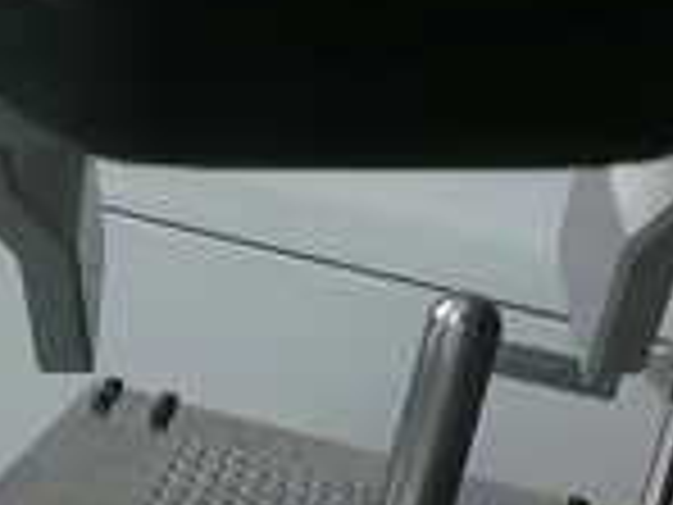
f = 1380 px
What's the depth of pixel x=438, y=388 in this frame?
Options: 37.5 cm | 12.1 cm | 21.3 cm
21.3 cm
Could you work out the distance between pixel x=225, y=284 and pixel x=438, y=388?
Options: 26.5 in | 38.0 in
38.0 in
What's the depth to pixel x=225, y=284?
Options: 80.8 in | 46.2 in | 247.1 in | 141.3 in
46.2 in
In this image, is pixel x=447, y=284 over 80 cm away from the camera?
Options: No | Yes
Yes
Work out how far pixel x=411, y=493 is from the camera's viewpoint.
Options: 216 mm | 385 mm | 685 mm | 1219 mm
216 mm
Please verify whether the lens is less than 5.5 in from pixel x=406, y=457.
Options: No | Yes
No
